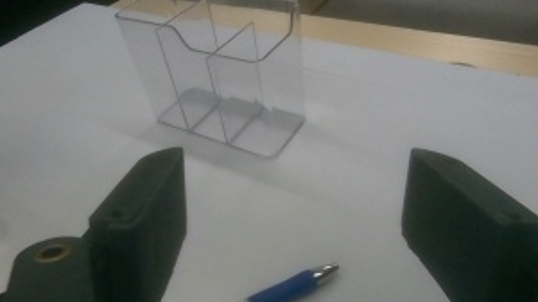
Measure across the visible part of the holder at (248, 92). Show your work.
Physical span ≈ 13.2 cm
Edges: (135, 61), (301, 80)
Span in the image = √((301 − 135)² + (80 − 61)²) = 167 px
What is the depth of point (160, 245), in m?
0.079
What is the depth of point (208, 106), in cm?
29.7
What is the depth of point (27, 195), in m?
0.306
